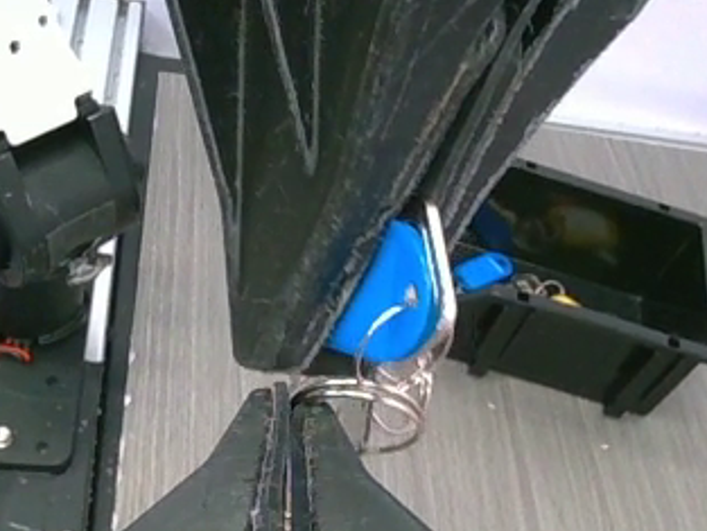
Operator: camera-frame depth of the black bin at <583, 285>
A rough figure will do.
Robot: Approximately 616 mm
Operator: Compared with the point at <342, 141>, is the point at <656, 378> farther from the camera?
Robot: Yes
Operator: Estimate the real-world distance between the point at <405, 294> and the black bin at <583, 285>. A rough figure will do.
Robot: Approximately 508 mm
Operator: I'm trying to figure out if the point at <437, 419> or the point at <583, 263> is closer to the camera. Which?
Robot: The point at <437, 419>
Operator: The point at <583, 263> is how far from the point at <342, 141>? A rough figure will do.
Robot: Approximately 506 mm
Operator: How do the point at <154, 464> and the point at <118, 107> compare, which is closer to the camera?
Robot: The point at <154, 464>
